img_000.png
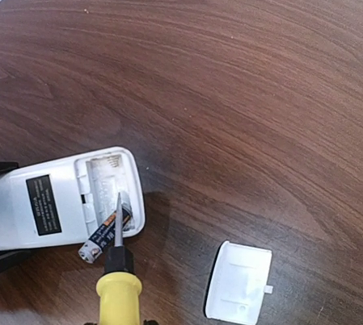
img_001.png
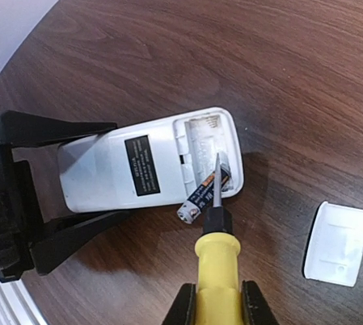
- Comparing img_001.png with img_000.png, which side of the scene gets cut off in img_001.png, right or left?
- right
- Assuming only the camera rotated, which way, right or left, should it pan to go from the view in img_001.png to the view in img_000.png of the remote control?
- right
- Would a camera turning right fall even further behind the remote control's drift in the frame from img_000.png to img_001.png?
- no
